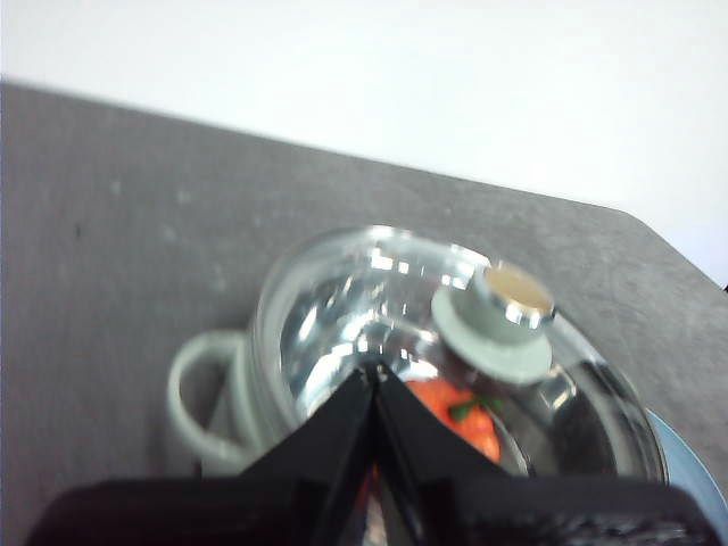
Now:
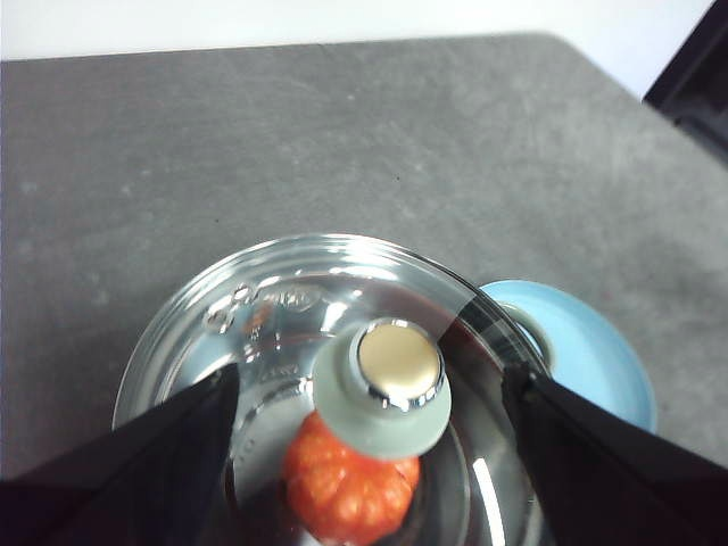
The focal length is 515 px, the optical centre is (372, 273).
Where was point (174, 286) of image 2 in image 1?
hidden
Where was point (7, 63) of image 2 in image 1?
[187, 120]
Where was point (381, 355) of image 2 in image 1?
[501, 286]
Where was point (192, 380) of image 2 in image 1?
[310, 314]
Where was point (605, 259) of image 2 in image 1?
[679, 395]
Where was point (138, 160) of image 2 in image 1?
[270, 204]
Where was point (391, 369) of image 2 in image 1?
[509, 295]
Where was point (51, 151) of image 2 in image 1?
[206, 181]
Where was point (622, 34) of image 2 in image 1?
[695, 232]
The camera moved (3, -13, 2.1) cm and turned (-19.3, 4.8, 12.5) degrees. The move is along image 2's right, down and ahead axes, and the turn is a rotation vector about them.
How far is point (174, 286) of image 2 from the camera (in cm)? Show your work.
In image 1: hidden, so can't triangulate
Depth by eye ≈ 44.8 cm
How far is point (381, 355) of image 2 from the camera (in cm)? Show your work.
In image 1: (501, 286)
Lens distortion: small
Corrected for the turn = (501, 286) rotated by (19.3, -4.8, -12.5) degrees = (442, 84)
Shift in y = 84 - 355 = -271 px
Pixels from centre = 84 - 273 = -189 px
Depth = (focal length · move down - pixels from centre · move ahead) / shift = (515 · (-13) - (-189) · 2.1) / (-271) = (-6695 - (-396.9)) / (-271) = -6298.1 / (-271) = 23.2 cm
